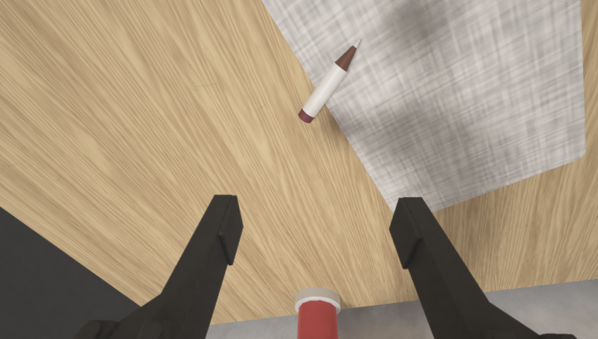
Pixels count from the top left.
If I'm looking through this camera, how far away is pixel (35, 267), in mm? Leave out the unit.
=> 1660
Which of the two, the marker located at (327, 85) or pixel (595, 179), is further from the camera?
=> pixel (595, 179)
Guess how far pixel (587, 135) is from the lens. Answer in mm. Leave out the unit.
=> 259
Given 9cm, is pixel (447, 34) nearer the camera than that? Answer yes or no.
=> no
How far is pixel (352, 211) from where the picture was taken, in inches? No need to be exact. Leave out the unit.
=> 13
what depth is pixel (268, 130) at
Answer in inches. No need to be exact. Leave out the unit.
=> 11
